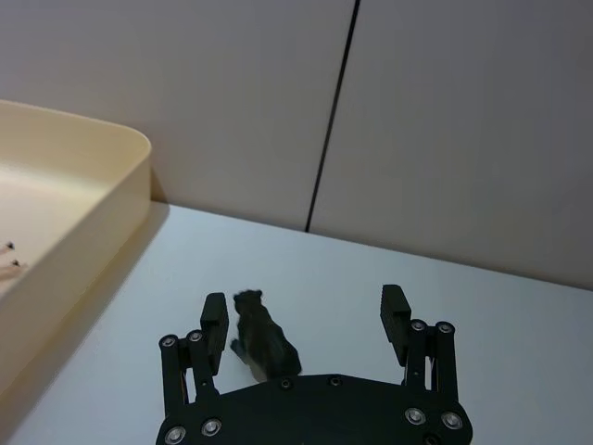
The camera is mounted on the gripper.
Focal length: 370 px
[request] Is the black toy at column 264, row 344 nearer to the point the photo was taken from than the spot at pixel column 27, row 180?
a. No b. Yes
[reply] b
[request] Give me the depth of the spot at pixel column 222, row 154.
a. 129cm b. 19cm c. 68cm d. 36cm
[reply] d
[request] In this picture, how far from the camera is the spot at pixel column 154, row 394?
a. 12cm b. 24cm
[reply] b
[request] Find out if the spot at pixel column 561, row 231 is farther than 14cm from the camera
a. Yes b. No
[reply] a
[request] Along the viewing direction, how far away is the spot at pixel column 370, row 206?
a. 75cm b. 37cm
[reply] b
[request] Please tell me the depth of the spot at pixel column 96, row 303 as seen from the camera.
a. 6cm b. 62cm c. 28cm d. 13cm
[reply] c
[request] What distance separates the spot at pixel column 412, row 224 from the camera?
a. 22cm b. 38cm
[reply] b
